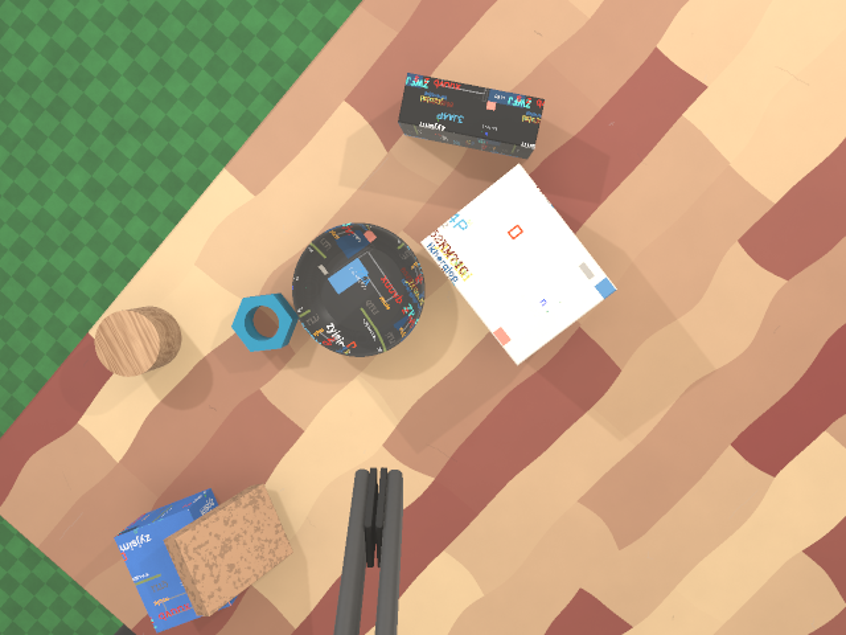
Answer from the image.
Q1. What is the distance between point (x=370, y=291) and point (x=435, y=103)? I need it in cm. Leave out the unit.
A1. 13.8

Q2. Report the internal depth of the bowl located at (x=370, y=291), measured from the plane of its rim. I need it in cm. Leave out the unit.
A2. 1.9

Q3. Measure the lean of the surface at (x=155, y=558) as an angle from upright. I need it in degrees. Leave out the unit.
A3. 90

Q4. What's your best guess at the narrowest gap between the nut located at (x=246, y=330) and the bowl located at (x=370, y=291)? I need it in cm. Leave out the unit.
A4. 0.7

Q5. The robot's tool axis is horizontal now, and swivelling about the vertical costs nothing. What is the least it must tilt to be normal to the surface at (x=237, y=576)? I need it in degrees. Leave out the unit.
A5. 35

